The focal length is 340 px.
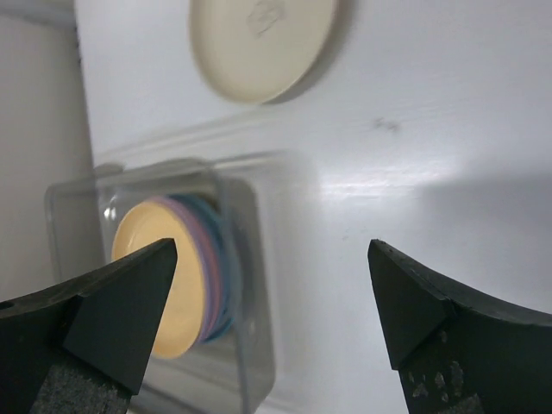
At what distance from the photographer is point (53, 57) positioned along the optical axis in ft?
2.08

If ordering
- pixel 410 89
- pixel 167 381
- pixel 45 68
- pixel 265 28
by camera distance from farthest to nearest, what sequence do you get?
pixel 45 68 → pixel 167 381 → pixel 265 28 → pixel 410 89

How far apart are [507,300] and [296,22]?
1.049 ft

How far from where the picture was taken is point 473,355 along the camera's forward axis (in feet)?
0.22

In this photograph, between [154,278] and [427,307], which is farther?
[154,278]

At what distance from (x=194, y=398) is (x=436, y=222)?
45.2 centimetres

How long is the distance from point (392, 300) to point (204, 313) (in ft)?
0.99

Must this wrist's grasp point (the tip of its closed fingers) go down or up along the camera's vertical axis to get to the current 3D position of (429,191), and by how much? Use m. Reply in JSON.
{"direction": "up", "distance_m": 0.031}

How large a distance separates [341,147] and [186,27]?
0.28 meters

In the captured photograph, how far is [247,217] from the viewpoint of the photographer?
412 mm

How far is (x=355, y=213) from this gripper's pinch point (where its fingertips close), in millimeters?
198

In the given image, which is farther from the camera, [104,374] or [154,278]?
[154,278]

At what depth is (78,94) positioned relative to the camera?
2.185 ft

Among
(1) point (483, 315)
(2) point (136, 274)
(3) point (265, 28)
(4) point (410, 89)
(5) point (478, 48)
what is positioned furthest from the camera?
(3) point (265, 28)

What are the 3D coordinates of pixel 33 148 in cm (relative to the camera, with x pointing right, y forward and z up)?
(-45.2, 60.4, 10.1)

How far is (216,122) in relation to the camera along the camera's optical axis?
1.412 ft

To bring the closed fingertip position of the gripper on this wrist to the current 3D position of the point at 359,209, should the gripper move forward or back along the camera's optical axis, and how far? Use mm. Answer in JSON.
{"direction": "forward", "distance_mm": 181}

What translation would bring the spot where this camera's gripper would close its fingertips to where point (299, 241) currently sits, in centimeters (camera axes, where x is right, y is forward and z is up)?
(2.3, 22.4, -2.1)

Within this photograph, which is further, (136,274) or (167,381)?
(167,381)

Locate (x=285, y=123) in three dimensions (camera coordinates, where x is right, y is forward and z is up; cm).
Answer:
(0.1, 37.0, 8.8)

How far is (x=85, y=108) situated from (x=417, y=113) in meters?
0.65

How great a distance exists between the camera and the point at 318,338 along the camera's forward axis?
0.37 m

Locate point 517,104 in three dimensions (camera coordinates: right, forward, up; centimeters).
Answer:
(17.3, 24.9, 7.4)

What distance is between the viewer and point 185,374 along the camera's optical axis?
1.720ft

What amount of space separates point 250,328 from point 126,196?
1.026 feet

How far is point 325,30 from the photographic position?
323mm

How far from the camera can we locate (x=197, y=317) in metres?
0.39
